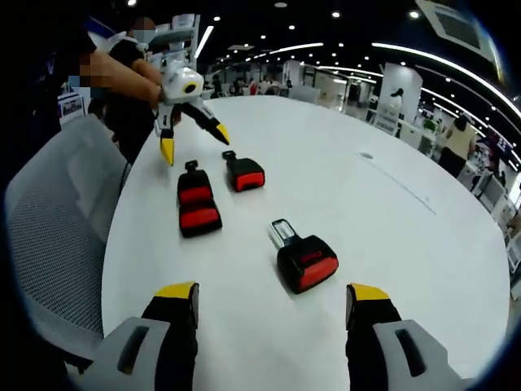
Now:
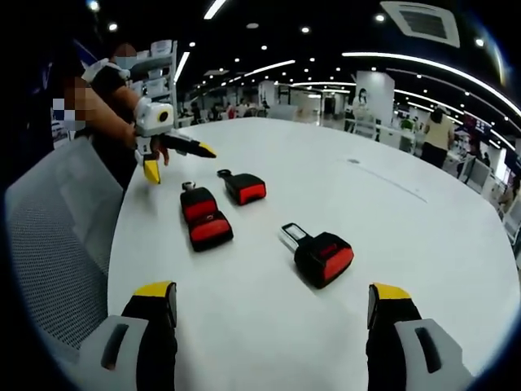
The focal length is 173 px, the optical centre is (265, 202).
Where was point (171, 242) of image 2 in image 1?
[164, 223]
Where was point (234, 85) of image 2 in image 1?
[258, 62]
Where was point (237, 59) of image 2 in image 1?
[263, 36]
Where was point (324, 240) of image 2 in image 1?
[310, 245]
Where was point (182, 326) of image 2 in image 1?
hidden
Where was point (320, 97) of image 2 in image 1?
[345, 83]
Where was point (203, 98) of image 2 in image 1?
[226, 72]
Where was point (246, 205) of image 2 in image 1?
[243, 192]
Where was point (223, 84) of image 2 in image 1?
[247, 59]
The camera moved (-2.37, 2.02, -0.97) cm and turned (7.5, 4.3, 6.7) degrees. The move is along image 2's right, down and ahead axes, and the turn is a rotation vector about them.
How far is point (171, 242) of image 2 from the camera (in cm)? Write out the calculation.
In image 1: (164, 223)
Lens distortion: too large to triangulate
Depth by eye ≈ 20.3 cm
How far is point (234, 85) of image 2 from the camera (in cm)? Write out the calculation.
In image 1: (258, 62)
Lens distortion: too large to triangulate
Depth by eye ≈ 534.1 cm
